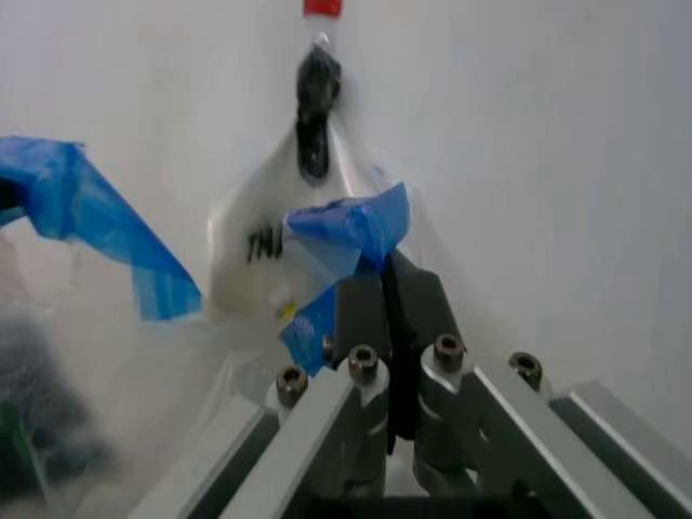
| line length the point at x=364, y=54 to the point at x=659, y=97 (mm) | 328 |
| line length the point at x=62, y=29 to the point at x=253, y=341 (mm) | 596 |
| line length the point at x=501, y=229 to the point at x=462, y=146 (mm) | 88 |
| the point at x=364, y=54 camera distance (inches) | 18 |
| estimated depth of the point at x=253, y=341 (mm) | 493 |
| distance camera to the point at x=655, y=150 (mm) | 363 |
